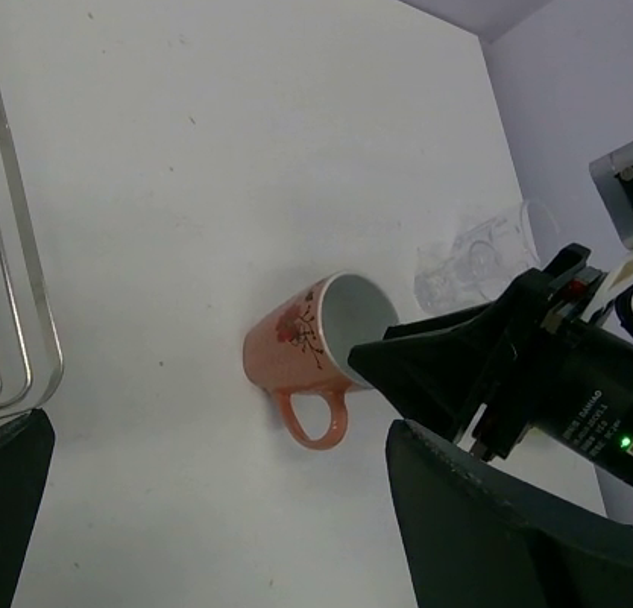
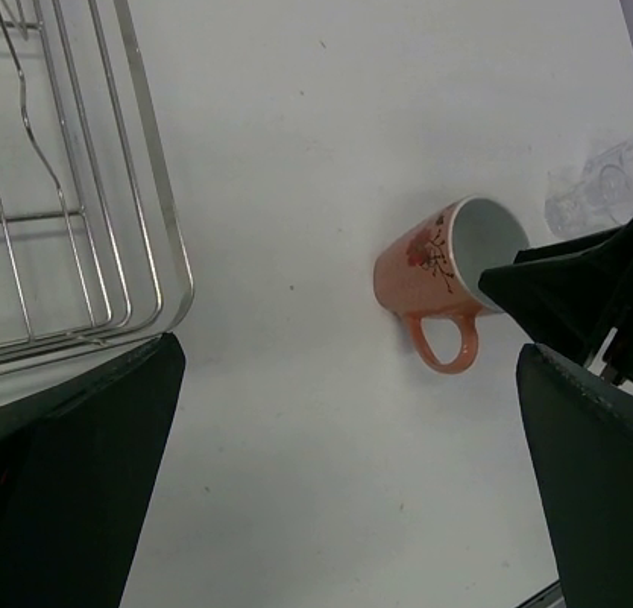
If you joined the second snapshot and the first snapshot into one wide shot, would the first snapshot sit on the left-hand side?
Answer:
No
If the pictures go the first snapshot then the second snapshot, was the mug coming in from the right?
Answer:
No
